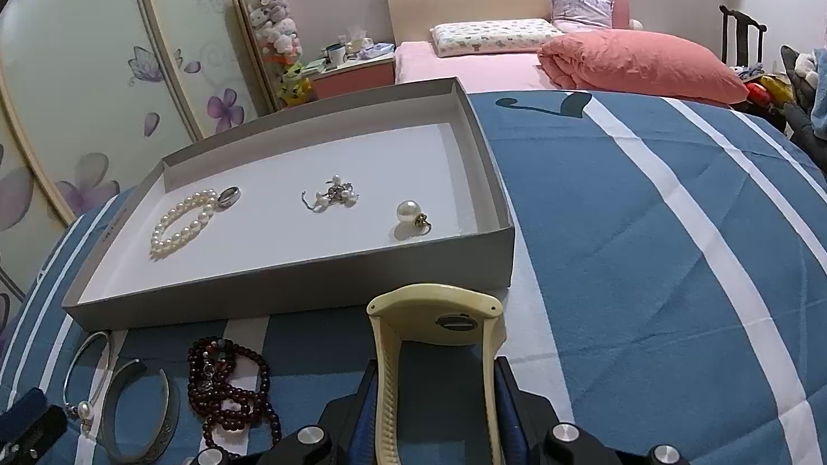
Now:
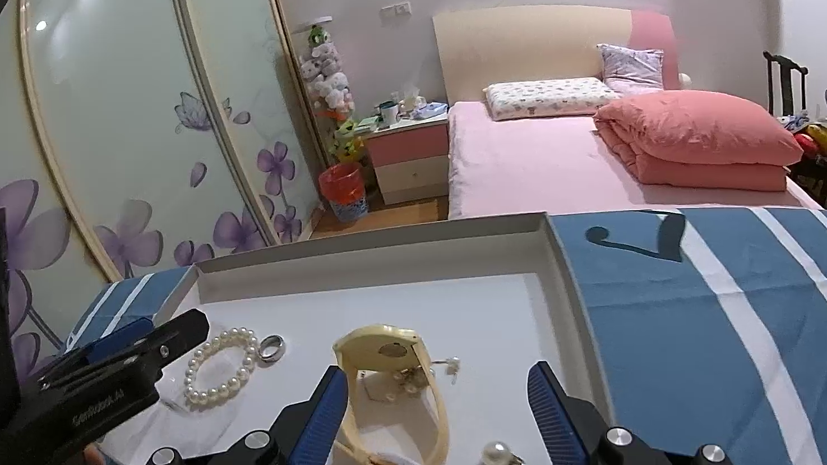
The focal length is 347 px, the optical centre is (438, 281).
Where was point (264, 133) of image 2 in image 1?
[214, 81]
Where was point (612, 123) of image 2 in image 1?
[555, 57]
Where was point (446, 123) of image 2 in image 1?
[392, 61]
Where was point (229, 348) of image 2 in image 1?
[192, 209]
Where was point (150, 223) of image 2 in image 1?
[107, 174]
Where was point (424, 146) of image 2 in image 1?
[369, 84]
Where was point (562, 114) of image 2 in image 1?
[506, 51]
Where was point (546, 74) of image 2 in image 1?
[493, 15]
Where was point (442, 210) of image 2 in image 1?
hidden
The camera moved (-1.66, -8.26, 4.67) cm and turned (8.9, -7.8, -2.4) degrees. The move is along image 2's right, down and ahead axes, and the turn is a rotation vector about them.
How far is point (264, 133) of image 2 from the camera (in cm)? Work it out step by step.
In image 1: (214, 81)
Lens distortion: too large to triangulate
Depth by eye ≈ 148.9 cm
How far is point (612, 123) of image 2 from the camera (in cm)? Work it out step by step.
In image 1: (555, 57)
Lens distortion: too large to triangulate
Depth by eye ≈ 112.4 cm
